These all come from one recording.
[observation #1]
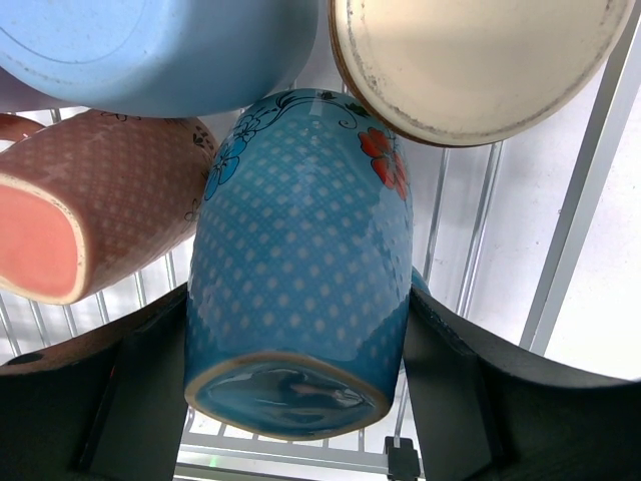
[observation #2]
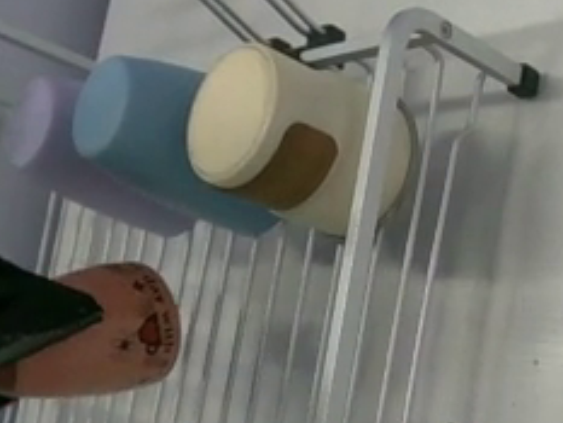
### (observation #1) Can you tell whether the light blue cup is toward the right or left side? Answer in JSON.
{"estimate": "left"}

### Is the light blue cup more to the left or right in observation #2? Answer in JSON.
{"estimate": "left"}

